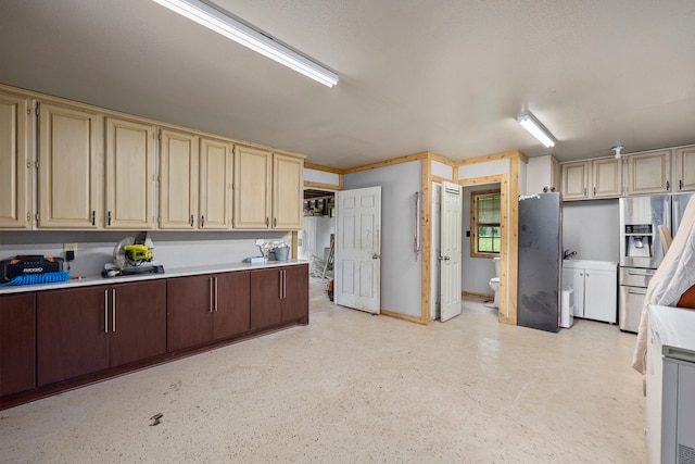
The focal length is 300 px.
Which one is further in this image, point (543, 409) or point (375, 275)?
point (375, 275)

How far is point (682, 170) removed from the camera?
13.1 feet

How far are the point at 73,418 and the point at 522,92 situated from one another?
4317 mm

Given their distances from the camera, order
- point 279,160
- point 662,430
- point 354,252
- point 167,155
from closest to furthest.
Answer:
point 662,430 < point 167,155 < point 279,160 < point 354,252

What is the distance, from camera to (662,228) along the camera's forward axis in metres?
2.82

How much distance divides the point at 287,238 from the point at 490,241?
4.05 meters

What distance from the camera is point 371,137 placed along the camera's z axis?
376 cm

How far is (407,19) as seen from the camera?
1.68 meters

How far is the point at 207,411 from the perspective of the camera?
229 cm

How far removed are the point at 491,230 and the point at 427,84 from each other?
446 cm

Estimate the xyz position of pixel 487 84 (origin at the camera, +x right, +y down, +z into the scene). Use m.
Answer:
(1.11, -1.17, 2.39)

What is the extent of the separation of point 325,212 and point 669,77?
7361 mm

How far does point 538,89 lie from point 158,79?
303 cm

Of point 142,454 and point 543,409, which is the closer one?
point 142,454

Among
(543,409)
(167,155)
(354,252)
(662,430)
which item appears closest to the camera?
(662,430)

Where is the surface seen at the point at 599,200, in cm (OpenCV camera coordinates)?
(410, -51, 490)

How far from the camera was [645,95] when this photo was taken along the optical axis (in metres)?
2.55

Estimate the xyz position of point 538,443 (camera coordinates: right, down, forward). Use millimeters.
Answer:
(1238, 1375, 1961)

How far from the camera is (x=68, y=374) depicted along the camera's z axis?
8.34 ft

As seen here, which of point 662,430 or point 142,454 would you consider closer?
point 662,430

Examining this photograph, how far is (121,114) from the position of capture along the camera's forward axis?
296 centimetres

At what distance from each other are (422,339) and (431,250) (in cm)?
132

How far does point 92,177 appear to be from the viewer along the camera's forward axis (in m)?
2.83
